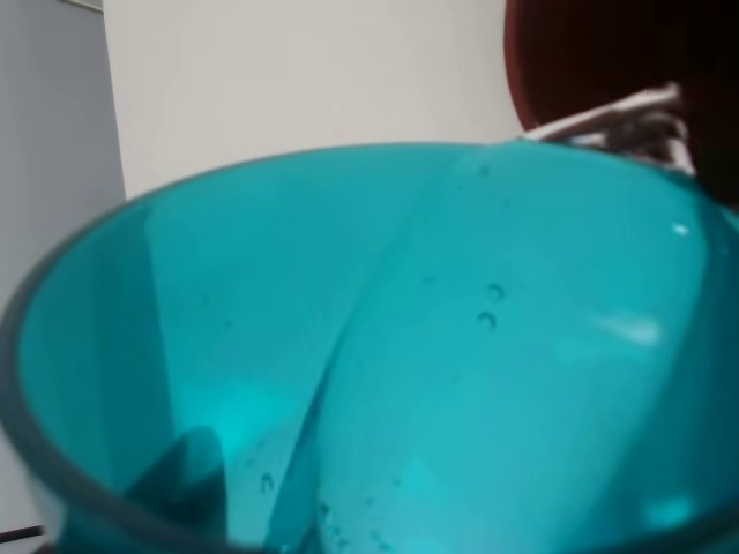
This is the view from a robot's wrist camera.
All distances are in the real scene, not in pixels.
### Can you measure the spot at (38, 130) to the spot at (120, 68)?
6.0 in

### what depth is the spot at (107, 124) at
24.9 in

### Judging by depth only, is the spot at (6, 254) nearer to the viewer than the spot at (133, 73)?
No

### distance from camera to the spot at (97, 107)?
24.8 in

### How far back from the spot at (120, 68) is the spot at (38, 130) along the optical axis?
4.3 in

### Not the pixel distance, the real one: how far is the spot at (97, 107) from the spot at (133, 73)?
7.4 in

